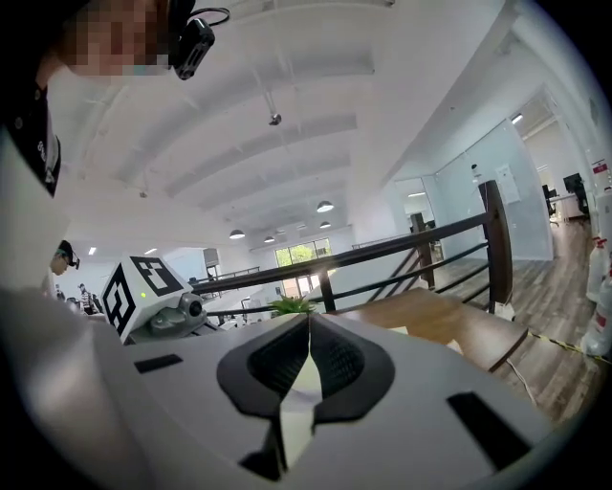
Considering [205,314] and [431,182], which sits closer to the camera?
[205,314]

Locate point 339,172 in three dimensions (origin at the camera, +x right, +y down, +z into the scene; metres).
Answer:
(1.002, -2.369, 4.520)

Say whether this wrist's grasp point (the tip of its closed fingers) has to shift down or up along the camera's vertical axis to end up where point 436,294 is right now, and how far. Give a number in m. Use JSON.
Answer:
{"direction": "down", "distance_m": 0.185}

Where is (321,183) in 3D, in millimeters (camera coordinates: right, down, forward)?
(416, -2126, 4885)

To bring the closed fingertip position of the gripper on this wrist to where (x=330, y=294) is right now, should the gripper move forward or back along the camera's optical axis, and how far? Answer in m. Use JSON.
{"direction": "forward", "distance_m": 0.685}

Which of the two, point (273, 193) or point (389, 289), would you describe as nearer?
point (389, 289)

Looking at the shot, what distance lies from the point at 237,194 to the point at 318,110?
11.453 ft

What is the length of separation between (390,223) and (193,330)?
12.233 feet

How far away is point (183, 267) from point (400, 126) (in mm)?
7891

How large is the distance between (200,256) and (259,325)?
6.820 meters

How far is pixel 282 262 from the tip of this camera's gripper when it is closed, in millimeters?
6211

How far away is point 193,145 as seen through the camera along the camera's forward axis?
2243mm

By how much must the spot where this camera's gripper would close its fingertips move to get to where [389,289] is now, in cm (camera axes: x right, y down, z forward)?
(135.5, 72.5, 211.1)

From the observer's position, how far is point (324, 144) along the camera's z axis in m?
3.314

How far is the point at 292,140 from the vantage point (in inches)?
120.20

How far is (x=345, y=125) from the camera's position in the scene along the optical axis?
2854mm

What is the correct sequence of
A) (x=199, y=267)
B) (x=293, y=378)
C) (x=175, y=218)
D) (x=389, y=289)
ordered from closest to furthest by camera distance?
(x=293, y=378) < (x=389, y=289) < (x=175, y=218) < (x=199, y=267)

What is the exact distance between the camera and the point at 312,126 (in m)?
2.773

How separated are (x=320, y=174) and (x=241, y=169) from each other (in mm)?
2427

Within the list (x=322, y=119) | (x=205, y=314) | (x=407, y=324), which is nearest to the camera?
(x=205, y=314)

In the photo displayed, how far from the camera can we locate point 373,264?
223.6 cm

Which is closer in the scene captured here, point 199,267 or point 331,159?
point 331,159

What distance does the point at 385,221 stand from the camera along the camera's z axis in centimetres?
341.4

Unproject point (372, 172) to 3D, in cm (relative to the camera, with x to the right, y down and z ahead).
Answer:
(148.6, -168.6, 310.0)

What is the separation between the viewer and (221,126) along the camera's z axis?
6.861 feet

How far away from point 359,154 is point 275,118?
2.679m

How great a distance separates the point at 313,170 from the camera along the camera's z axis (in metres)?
4.223
